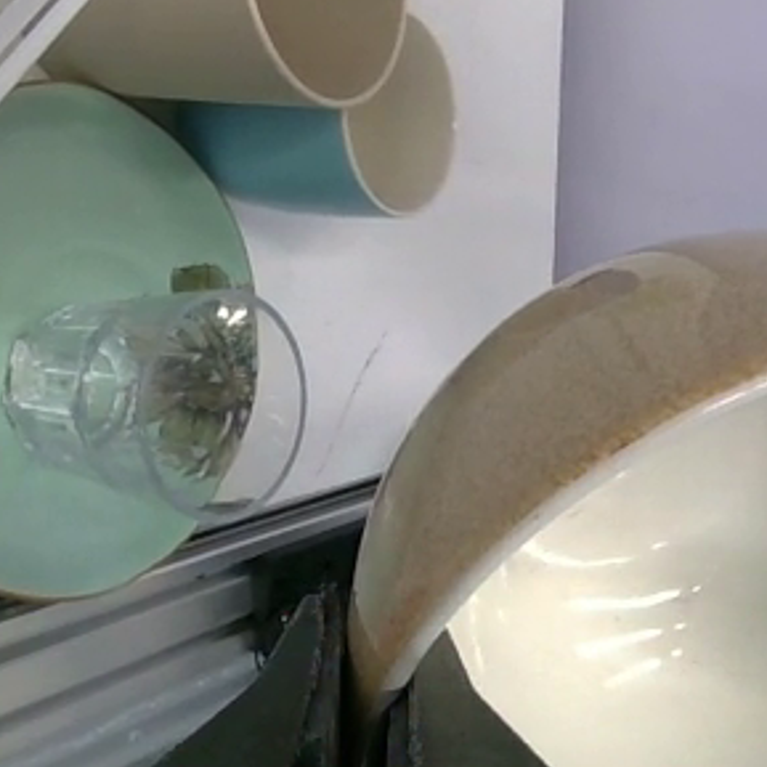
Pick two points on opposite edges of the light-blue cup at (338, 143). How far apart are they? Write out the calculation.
Actual span ~ 11.0 cm
Endpoints: (221, 189), (453, 99)
Span in the image = sqrt((453 - 221)**2 + (189 - 99)**2) = 249 px
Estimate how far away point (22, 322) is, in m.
0.400
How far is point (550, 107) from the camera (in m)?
0.743
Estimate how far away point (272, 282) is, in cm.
52.2
